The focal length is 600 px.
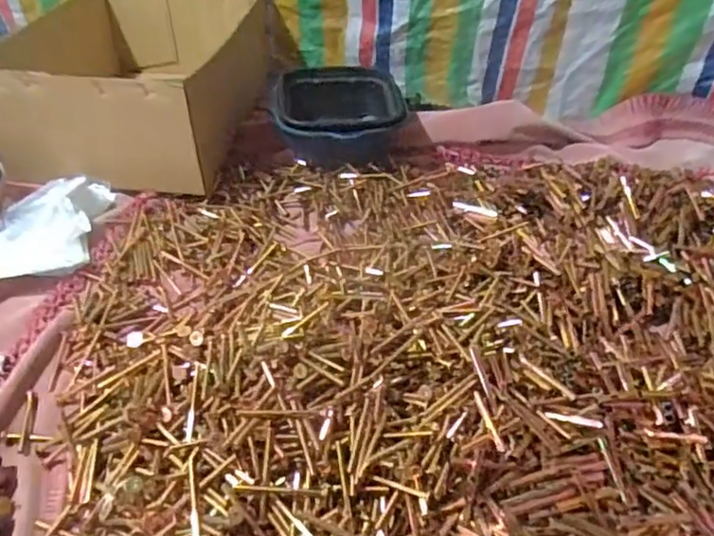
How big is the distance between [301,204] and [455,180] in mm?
211

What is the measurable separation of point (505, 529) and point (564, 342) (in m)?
0.223

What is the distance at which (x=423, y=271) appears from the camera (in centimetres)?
68.3

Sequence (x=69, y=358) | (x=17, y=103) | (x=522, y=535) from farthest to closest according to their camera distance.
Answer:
(x=17, y=103) → (x=69, y=358) → (x=522, y=535)

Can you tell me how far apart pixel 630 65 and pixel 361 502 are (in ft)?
2.749

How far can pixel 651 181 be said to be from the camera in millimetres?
798

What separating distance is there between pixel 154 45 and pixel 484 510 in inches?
37.17

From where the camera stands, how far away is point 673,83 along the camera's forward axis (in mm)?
970

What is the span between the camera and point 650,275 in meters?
0.695

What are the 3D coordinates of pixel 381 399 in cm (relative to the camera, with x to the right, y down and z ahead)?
(2.0, 11.1, 51.1)

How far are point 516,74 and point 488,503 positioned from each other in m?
0.747

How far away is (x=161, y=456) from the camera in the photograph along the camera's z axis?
1.565ft

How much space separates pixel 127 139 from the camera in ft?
2.502

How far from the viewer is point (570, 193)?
79.8 centimetres

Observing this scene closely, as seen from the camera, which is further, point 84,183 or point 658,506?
point 84,183

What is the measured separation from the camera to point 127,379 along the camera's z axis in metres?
0.536

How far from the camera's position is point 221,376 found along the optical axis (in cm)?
51.3

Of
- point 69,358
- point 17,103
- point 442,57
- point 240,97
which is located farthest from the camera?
point 442,57

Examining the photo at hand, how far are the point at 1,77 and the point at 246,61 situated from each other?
0.303 meters

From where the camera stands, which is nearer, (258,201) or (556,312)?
(556,312)

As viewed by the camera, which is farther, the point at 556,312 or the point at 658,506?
the point at 556,312

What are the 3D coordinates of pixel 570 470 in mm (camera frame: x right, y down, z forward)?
(175, 165, 494)

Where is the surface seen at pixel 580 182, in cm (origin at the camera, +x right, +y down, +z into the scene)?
(29.8, -11.4, 80.4)
